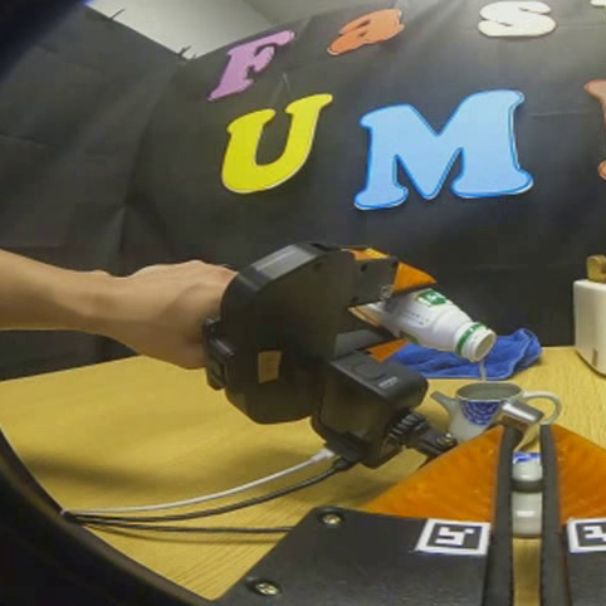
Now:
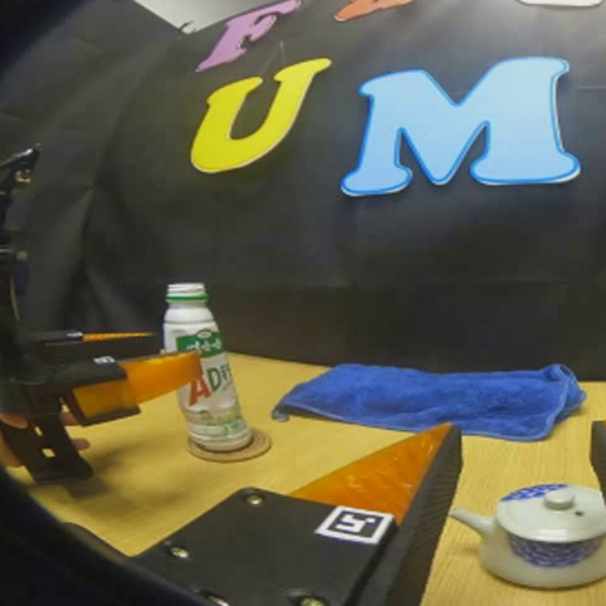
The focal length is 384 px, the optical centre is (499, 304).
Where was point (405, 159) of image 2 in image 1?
[401, 179]
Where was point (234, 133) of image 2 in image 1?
[259, 160]
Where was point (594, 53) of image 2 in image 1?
[545, 81]
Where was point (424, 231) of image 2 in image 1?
[419, 235]
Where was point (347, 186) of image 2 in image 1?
[358, 202]
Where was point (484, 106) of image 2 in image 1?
[458, 135]
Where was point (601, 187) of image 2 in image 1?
[552, 194]
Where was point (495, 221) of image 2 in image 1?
[473, 225]
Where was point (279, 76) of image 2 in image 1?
[290, 108]
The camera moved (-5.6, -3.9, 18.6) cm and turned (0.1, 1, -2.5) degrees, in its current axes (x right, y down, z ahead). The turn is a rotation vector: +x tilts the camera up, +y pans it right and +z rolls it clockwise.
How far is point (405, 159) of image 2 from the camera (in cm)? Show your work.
In image 1: (401, 179)
Lens distortion: too large to triangulate
Depth by eye: about 57.3 cm
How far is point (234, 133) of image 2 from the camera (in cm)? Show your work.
In image 1: (259, 160)
Lens distortion: too large to triangulate
Depth by eye: about 59.2 cm
